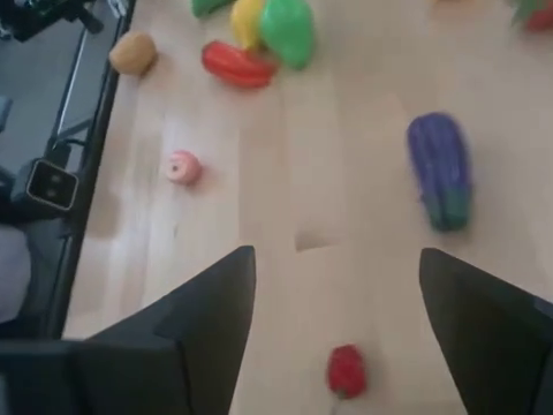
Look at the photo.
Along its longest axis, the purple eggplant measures 7.1 centimeters.
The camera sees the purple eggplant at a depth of 21.3 centimeters.
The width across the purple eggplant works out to 2.9 centimeters.
